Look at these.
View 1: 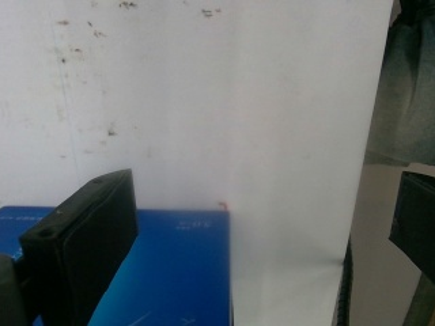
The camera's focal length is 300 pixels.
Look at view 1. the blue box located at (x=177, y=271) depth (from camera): 0.233m.
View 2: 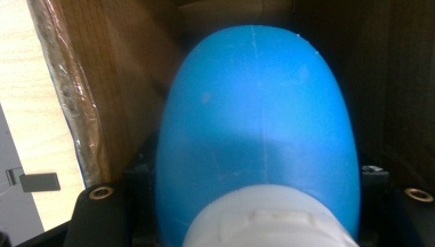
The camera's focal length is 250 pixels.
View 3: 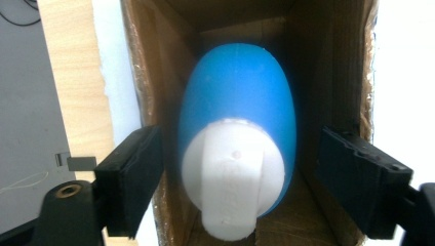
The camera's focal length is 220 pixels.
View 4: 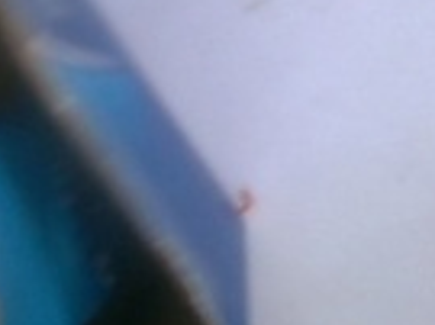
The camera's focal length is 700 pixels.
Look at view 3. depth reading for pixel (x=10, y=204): 1.137m.
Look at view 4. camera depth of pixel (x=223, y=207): 0.336m.
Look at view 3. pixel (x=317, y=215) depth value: 0.127m.
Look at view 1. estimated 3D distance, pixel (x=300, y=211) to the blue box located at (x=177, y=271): 0.155m.
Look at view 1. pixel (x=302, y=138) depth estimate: 0.292m.
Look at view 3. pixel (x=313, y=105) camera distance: 0.145m.
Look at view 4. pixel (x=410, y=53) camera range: 0.335m.
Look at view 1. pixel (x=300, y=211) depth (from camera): 0.321m.
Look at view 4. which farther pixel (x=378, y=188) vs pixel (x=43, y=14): Pixel (x=378, y=188).
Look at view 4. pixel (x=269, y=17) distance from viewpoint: 0.331m.
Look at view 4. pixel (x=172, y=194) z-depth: 0.226m.
